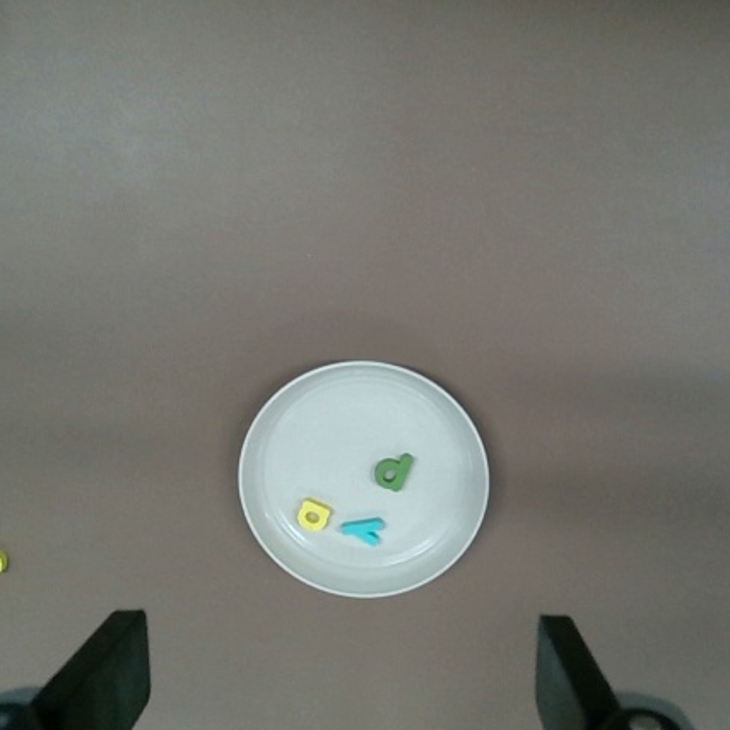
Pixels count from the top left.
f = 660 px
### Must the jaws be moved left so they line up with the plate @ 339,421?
yes

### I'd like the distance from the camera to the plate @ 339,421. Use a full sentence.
The distance between the lens and the plate @ 339,421 is 53.3 cm.

